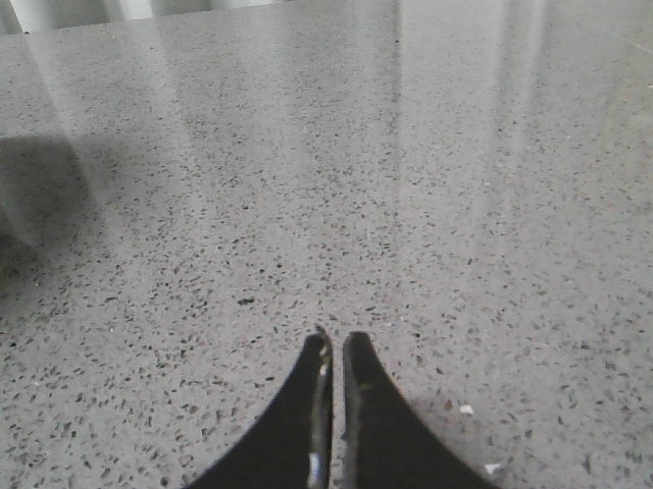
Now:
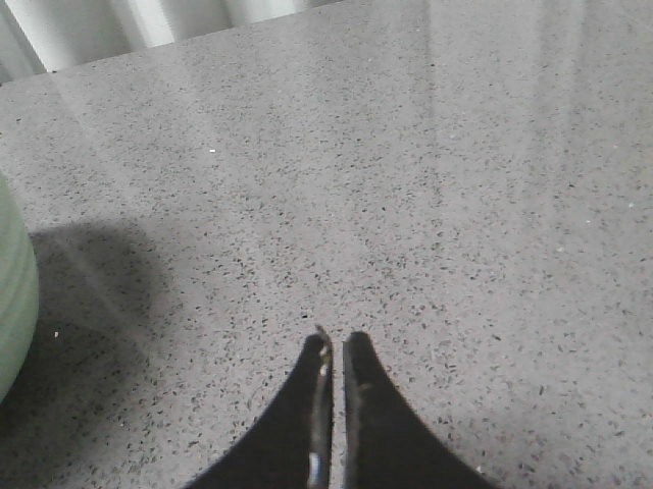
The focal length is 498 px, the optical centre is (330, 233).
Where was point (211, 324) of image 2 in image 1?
[148, 211]
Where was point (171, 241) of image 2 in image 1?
[119, 152]
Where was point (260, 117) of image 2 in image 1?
[226, 70]
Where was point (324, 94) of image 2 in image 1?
[292, 56]
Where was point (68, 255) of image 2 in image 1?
[9, 159]
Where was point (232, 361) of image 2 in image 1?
[164, 238]
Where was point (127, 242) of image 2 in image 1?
[72, 152]
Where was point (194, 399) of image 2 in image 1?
[118, 266]
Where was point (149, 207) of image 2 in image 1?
[101, 127]
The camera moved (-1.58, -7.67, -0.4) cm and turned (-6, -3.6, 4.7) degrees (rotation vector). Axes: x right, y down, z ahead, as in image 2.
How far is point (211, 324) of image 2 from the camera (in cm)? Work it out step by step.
In image 1: (148, 211)
Lens distortion: small
Corrected for the turn = (148, 211) rotated by (6, 3.6, -4.7) degrees = (178, 173)
Parallax in y = 173 - 324 = -151 px
Pixels from centre = 173 - 233 = -60 px
Depth = (focal length * move down - pixels from centre * move ahead) / parallax = (498 * (-7.67) - (-60) * (-0.4)) / (-151) = (-3819.66 - 24) / (-151) = -3843.66 / (-151) = 25.5 cm
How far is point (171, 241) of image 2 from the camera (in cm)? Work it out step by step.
In image 1: (119, 152)
Lens distortion: small
Corrected for the turn = (119, 152) rotated by (6, 3.6, -4.7) degrees = (143, 117)
Parallax in y = 117 - 241 = -124 px
Pixels from centre = 117 - 233 = -116 px
Depth = (focal length * move down - pixels from centre * move ahead) / parallax = (498 * (-7.67) - (-116) * (-0.4)) / (-124) = (-3819.66 - 46.4) / (-124) = -3866.06 / (-124) = 31.2 cm
